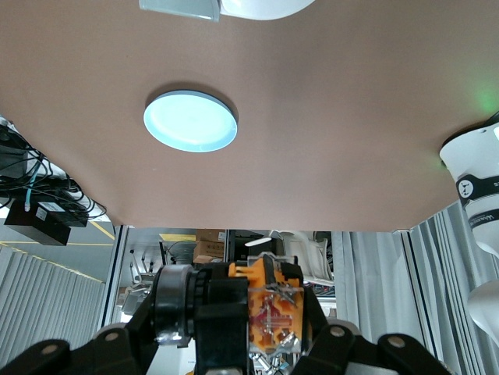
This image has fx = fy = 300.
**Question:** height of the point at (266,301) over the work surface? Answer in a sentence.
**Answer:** The point at (266,301) is 38.6 centimeters above the work surface.

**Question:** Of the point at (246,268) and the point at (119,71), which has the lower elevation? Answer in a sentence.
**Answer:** The one that's lower is the point at (119,71).

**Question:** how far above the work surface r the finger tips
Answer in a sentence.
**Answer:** The fingertips are 38.1 centimeters off the work surface.

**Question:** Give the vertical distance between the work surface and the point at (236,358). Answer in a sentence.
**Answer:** Relative to the work surface, the height of the point at (236,358) is 40.7 centimeters.

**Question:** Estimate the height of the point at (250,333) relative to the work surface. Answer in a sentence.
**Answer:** The point at (250,333) is 39.8 centimeters above the work surface.

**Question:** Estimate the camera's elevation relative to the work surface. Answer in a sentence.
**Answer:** The lens's height over the work surface is 39.8 centimeters.

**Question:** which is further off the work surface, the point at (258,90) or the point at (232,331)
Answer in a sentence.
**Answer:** The one that's higher is the point at (232,331).

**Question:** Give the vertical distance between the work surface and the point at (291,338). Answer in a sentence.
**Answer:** Measured up from the work surface, the point at (291,338) is at 40.0 centimeters.

